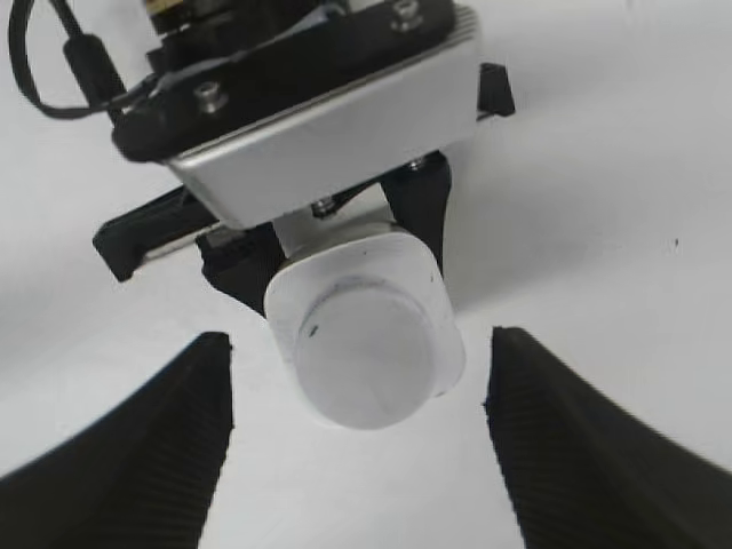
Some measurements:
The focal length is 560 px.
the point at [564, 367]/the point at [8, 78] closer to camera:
point at [564, 367]
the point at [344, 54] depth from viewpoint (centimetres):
11.5
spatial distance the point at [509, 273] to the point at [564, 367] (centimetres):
17.1
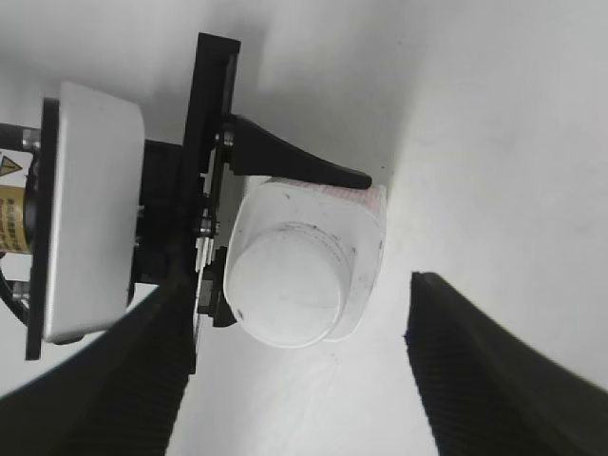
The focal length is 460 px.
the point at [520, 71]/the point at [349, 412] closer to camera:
point at [520, 71]
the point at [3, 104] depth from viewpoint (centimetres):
28.6
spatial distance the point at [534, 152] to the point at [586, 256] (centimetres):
6.4
